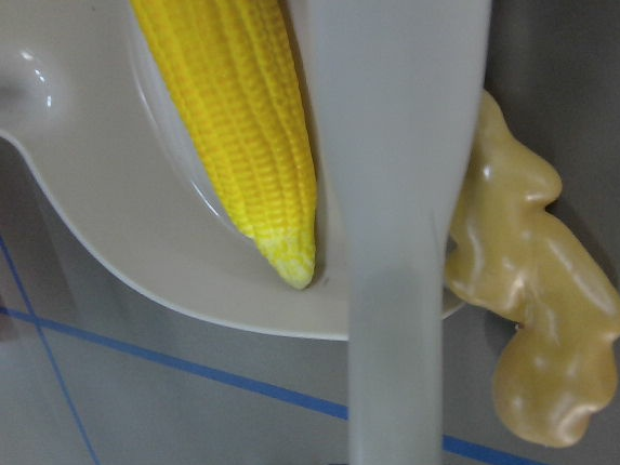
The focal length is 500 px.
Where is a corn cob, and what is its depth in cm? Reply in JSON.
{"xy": [210, 20], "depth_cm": 16.9}
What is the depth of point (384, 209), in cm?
13.1
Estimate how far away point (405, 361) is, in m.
0.13
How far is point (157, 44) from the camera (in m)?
0.18
